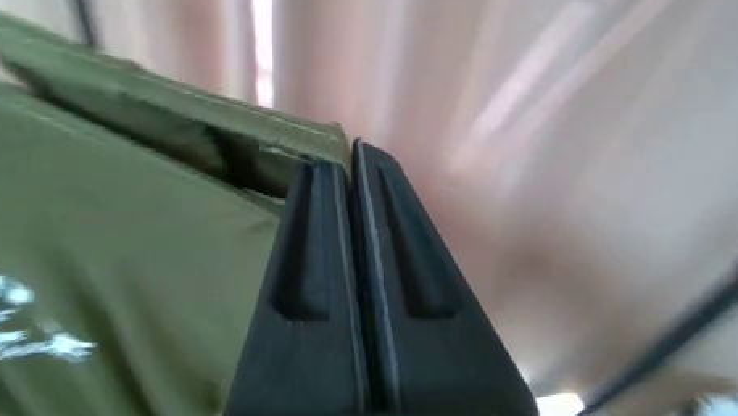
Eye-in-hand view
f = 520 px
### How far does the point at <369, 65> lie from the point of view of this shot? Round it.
0.66 meters

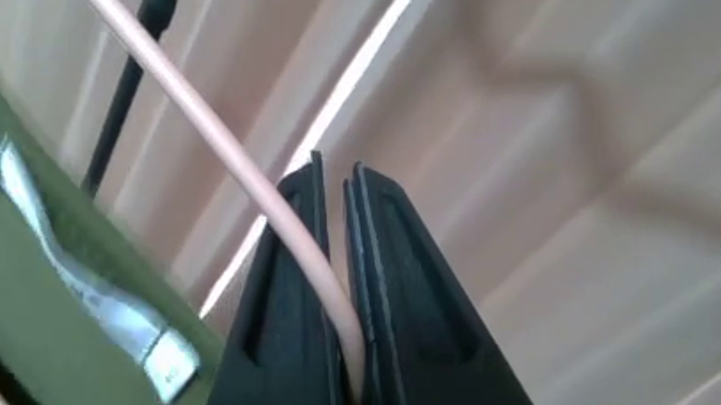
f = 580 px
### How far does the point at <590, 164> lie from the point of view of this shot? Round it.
0.54 meters

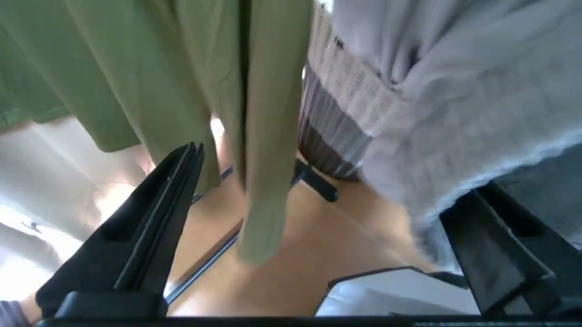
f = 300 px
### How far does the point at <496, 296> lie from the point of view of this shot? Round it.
0.10 meters

